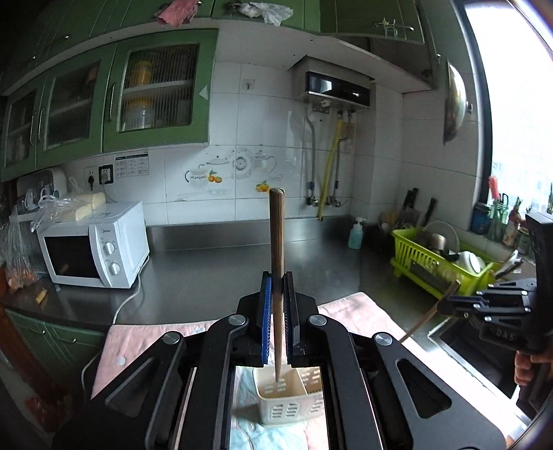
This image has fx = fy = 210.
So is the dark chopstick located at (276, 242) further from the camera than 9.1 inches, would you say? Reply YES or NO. NO
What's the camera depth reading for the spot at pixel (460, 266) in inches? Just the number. 19.4
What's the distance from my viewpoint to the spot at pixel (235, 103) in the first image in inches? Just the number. 33.4
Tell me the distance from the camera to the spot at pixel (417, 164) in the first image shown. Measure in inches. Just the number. 36.7
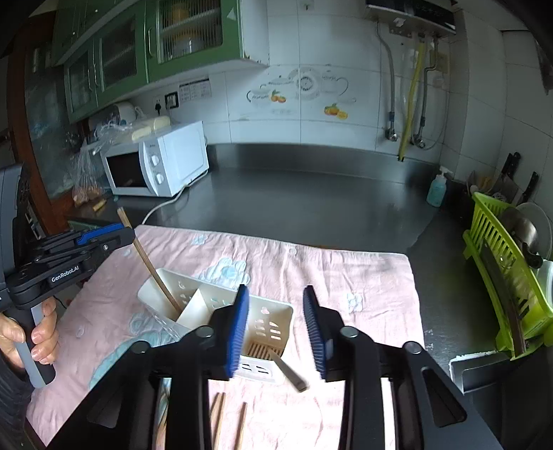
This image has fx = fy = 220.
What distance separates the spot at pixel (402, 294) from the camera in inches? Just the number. 14.9
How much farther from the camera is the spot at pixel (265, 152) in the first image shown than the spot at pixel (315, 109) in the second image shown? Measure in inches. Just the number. 5.8
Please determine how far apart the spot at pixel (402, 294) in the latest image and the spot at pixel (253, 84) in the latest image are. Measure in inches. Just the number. 36.5
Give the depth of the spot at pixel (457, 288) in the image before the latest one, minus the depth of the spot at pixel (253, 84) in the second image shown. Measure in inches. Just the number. -25.3
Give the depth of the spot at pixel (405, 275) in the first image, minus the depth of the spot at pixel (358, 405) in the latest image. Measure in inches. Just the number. 29.2
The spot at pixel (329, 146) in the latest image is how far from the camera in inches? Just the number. 34.6
